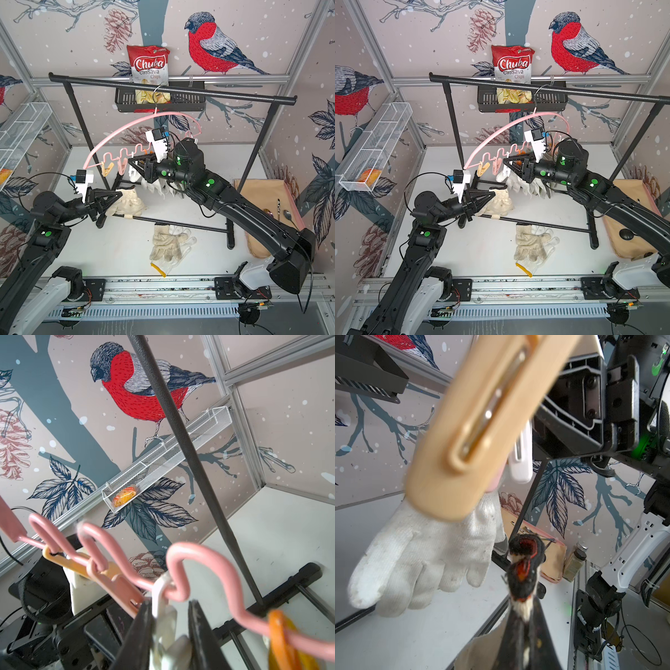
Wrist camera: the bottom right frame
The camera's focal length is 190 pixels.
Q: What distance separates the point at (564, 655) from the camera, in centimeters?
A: 42.9 cm
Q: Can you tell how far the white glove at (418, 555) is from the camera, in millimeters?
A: 207 mm
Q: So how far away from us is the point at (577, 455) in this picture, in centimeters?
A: 14.7 cm
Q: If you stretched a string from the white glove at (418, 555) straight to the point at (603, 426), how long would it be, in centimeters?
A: 20.6 cm
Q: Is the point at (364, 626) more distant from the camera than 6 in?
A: yes
